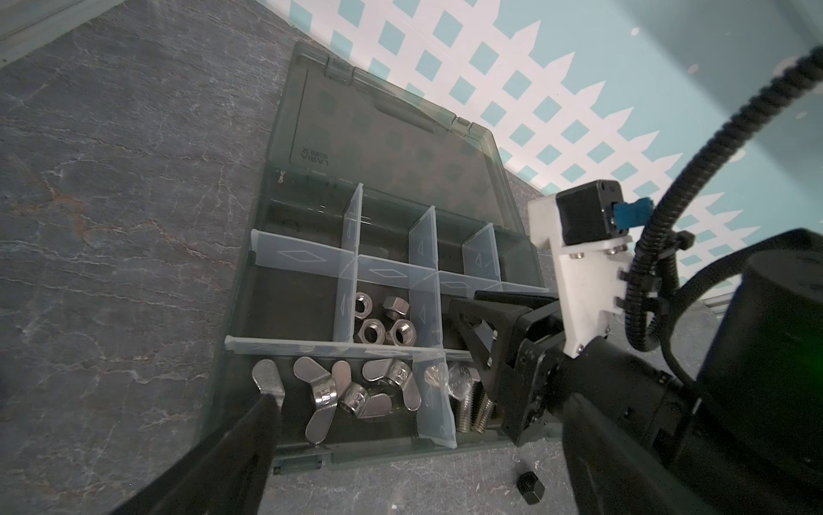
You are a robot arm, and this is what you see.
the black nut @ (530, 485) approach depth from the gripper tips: 8.1 cm
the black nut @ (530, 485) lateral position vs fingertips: 10.5 cm to the right
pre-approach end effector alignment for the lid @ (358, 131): 6.5 cm to the left, then 5.1 cm up
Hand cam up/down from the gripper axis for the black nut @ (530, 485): Down
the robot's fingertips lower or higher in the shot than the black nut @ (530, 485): Higher
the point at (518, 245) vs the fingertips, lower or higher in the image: Higher
